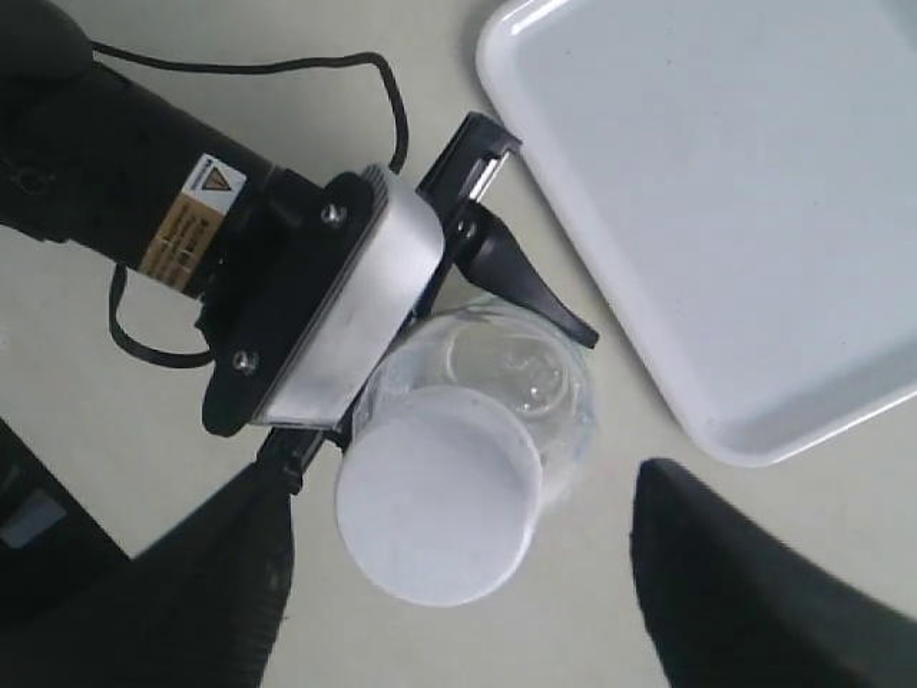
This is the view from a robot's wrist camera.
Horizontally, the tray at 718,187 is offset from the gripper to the right.
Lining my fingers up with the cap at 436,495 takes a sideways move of 5 millimeters to the left.
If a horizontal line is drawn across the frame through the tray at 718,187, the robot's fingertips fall below it.
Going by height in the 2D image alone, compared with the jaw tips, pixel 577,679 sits lower.
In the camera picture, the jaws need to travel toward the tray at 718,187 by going up.
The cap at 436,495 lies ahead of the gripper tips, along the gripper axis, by 13 millimeters.
